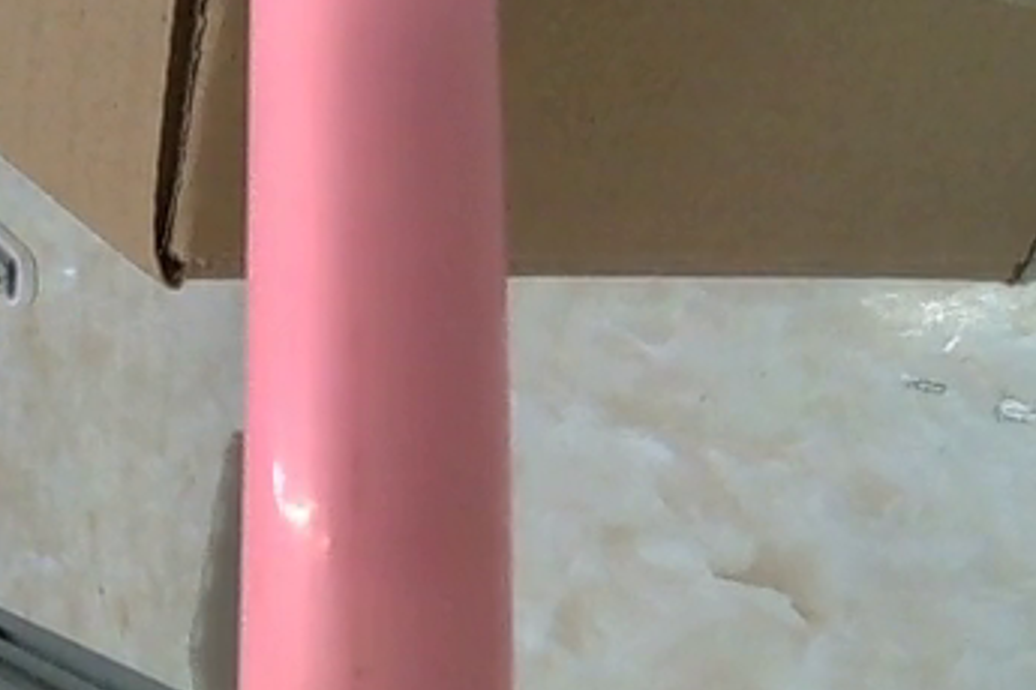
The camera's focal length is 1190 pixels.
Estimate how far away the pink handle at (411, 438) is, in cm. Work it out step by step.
Physical span: about 1.2 cm
Edges: (247, 438), (505, 438)
Span in pixels = 505 - 247 = 258 px
Distance from the camera = focal length * physical span / span in pixels = 1190 * 1.2 / 258 = 5.5 cm
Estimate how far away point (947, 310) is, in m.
0.212
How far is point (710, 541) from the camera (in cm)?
25.9
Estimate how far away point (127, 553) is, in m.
0.508
